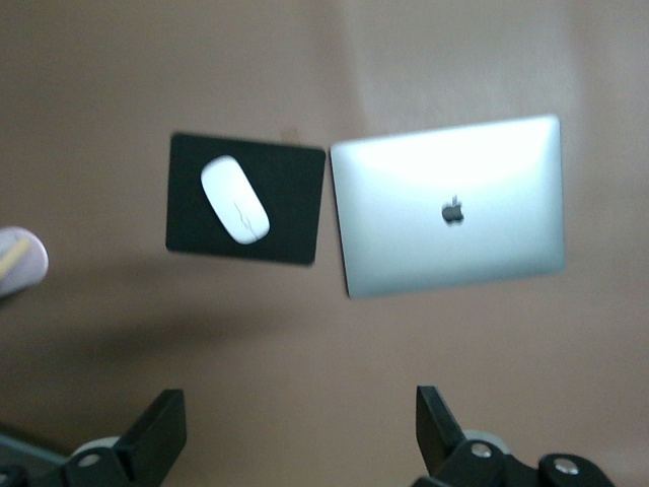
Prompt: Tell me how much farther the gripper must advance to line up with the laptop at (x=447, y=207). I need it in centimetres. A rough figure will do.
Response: ~37cm.

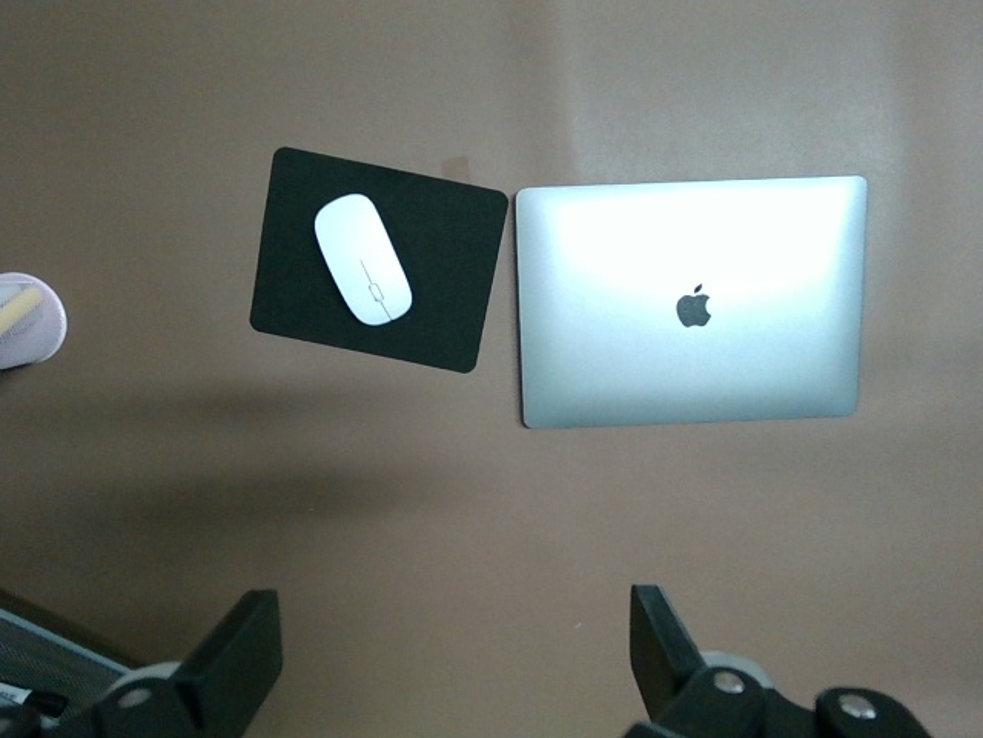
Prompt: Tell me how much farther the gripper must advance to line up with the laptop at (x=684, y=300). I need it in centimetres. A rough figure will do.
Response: ~37cm.

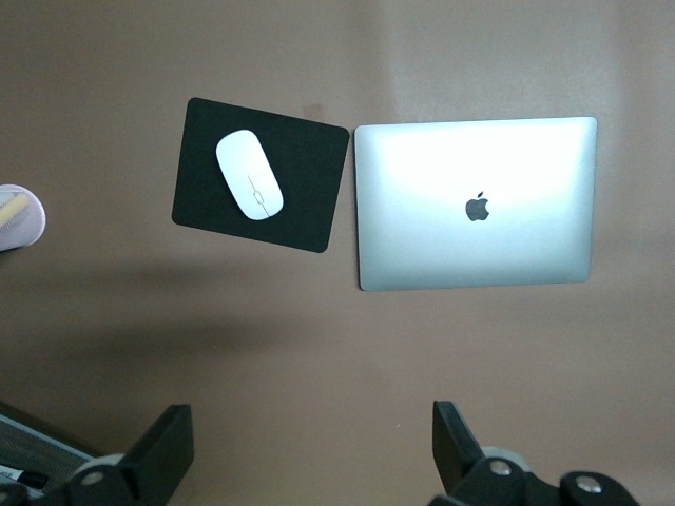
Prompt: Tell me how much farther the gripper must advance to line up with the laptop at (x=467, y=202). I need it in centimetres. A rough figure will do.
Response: ~37cm.

